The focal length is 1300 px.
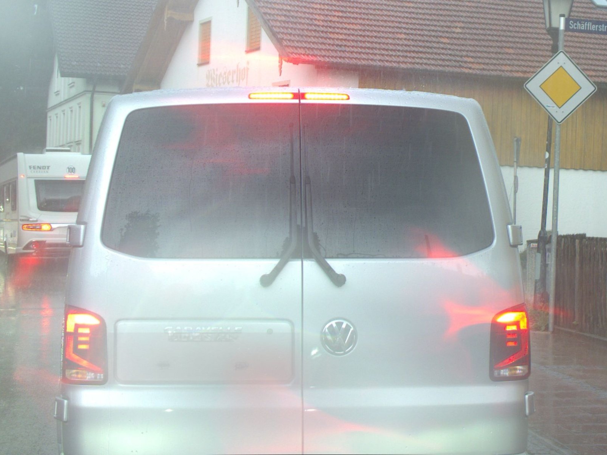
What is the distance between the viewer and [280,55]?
110 feet

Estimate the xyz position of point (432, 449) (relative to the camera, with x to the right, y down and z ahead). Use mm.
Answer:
(466, 800, 4702)

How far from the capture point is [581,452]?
294 inches

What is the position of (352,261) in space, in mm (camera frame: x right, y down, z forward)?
(178, 122, 4729)

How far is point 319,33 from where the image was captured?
103 feet

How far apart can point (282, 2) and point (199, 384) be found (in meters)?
28.5

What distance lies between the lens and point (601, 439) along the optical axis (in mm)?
7963

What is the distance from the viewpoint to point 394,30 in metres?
32.6

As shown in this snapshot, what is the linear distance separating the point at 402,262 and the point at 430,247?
0.12 m

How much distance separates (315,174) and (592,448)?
12.2 ft

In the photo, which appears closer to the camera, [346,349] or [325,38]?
[346,349]

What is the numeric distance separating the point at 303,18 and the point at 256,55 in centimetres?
342

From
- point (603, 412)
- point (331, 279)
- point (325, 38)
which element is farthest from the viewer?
point (325, 38)

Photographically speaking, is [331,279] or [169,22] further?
[169,22]

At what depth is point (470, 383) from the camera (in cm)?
478

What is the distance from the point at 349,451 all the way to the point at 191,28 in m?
36.1

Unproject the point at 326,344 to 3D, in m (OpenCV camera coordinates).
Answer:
(0.08, 0.42, 4.67)

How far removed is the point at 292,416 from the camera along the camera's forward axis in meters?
4.71

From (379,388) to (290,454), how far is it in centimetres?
40

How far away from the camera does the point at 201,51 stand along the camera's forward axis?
3950 centimetres

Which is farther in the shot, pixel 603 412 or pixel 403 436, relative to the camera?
pixel 603 412

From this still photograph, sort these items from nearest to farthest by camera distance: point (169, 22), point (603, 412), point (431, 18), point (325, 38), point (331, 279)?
1. point (331, 279)
2. point (603, 412)
3. point (325, 38)
4. point (431, 18)
5. point (169, 22)

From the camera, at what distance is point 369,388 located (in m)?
4.71
